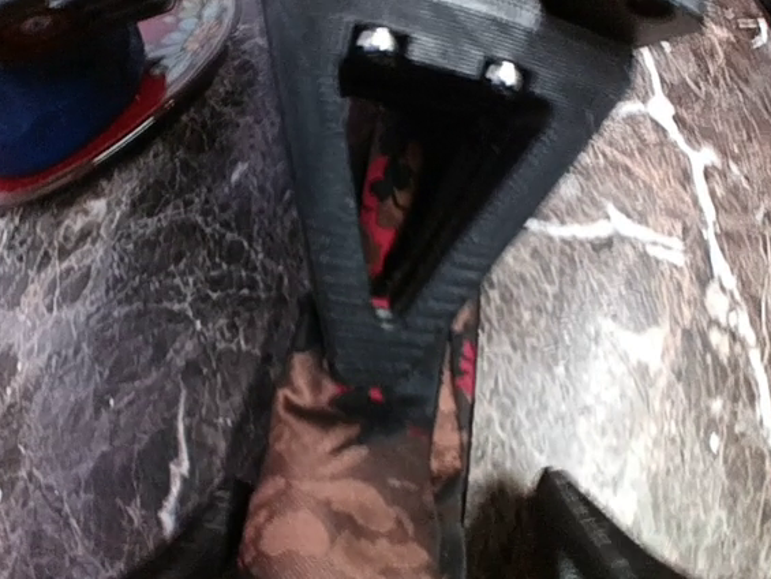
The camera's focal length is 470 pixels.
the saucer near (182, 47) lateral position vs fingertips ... left: 85 mm
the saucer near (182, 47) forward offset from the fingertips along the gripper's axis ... 120 mm
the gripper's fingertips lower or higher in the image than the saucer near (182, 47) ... lower
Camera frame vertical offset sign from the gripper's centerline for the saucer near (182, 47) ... up
